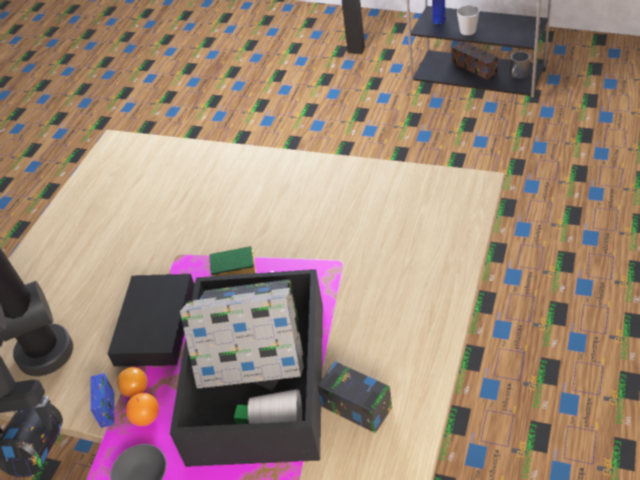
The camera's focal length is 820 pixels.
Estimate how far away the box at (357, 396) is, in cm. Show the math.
Physical size ≈ 14.2 cm
Opposite edges: (322, 379), (388, 412)
Size in pixels = √((388 − 322)² + (412 − 379)²) = 74 px
Distance from the camera = focal length × physical size / size in pixels = 820 × 14.2 / 74 = 157.4 cm
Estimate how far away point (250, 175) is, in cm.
214.5
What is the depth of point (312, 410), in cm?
147.3
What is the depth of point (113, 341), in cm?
174.0
